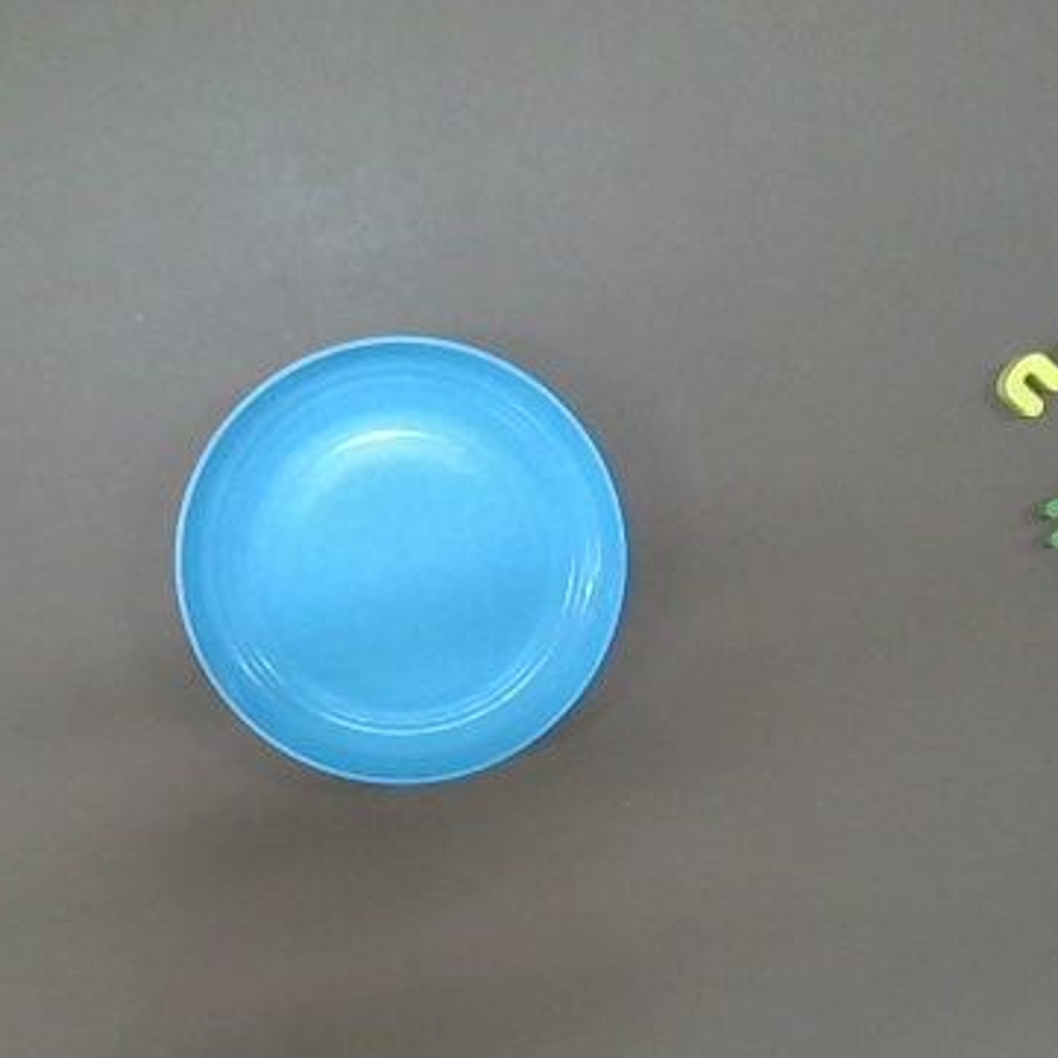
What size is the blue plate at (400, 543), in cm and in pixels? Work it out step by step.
True size ~ 19.6 cm
Edge pixels: (177, 561), (625, 561)
Size in pixels = 625 - 177 = 448 px
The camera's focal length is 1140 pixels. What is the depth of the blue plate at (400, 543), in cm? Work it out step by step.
Distance = focal length * true size / size in pixels = 1140 * 19.6 / 448 = 49.9 cm
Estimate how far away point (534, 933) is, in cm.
57.3
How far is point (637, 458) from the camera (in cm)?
51.3
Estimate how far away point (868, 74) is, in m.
0.47
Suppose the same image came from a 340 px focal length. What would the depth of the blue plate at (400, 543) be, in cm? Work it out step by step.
Distance = focal length * true size / size in pixels = 340 * 19.6 / 448 = 14.9 cm
